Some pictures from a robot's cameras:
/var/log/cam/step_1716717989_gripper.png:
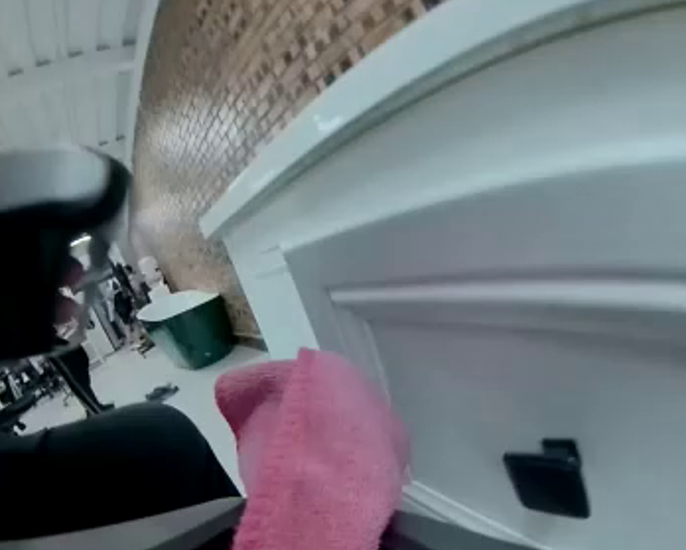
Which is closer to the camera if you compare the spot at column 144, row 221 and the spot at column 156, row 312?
The spot at column 156, row 312.

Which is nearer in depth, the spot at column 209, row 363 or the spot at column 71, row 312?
The spot at column 71, row 312.

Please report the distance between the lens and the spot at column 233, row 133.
Roughly 4.7 ft.

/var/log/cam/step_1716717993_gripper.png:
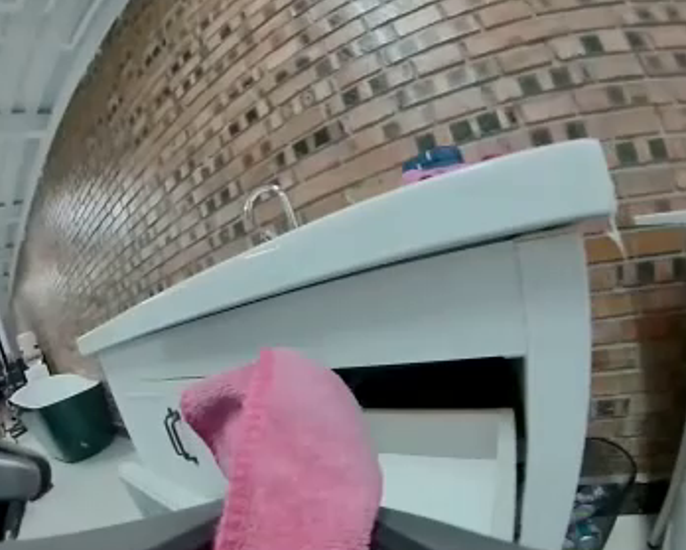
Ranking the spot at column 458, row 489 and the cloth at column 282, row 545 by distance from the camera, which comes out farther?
The spot at column 458, row 489.

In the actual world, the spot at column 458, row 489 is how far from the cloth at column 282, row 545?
Roughly 0.9 ft.

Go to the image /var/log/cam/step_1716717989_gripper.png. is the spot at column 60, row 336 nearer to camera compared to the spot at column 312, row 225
Yes.

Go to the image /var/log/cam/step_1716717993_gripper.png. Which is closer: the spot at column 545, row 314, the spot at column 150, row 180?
The spot at column 545, row 314.

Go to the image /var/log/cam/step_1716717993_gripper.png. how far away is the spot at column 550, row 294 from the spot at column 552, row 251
Roughly 0.1 ft.

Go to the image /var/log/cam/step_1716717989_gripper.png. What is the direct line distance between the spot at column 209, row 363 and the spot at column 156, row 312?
Roughly 2.7 ft.

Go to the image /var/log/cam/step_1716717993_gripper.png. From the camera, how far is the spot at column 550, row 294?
Roughly 0.7 ft.

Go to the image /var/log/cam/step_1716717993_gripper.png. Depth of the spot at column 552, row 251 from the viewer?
Roughly 0.7 ft.

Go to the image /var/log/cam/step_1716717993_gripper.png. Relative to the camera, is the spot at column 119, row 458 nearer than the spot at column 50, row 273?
Yes.

